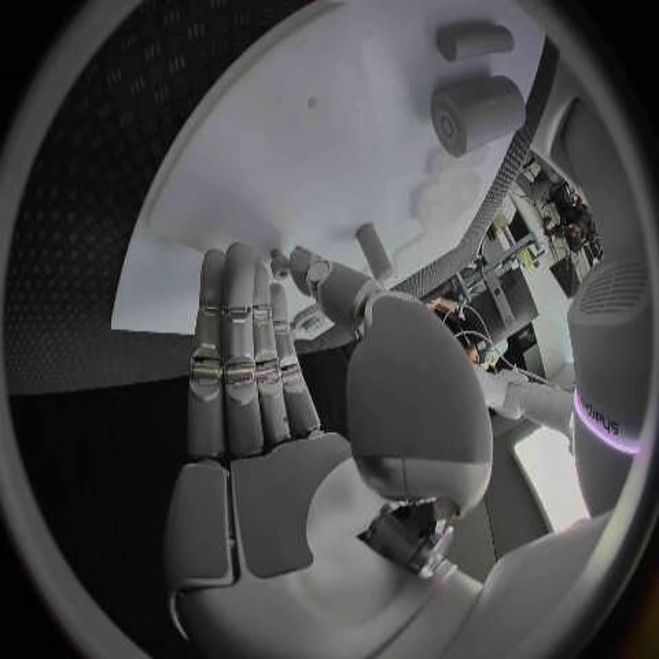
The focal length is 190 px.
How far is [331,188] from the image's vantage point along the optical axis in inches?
4.04

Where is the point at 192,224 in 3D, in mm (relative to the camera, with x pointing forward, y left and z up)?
(78, 70, 44)

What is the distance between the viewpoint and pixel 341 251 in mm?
160

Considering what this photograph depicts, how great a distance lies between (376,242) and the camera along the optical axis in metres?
0.13

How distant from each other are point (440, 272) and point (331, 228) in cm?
50.2

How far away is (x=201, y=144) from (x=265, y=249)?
7.4 cm

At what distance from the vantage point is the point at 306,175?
0.09m

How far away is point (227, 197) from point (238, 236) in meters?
0.03

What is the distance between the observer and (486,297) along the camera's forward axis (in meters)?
1.05

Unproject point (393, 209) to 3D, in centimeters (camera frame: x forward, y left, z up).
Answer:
(15.2, -6.4, 8.8)

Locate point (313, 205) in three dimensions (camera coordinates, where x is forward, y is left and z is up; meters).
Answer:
(0.108, 0.007, 0.062)

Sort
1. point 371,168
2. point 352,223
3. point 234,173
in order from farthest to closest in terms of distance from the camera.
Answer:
1. point 352,223
2. point 371,168
3. point 234,173

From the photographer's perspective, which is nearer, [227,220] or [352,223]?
[227,220]

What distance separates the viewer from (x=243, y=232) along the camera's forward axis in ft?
0.33

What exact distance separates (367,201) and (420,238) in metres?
0.14

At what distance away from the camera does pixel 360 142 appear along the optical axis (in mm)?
82

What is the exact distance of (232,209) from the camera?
84 mm

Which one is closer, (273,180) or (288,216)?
(273,180)

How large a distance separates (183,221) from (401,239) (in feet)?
0.72

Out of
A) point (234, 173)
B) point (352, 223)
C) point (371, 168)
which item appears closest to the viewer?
point (234, 173)

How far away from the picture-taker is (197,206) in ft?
0.23

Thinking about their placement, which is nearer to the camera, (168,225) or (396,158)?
(168,225)

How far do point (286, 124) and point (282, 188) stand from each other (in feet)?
0.10
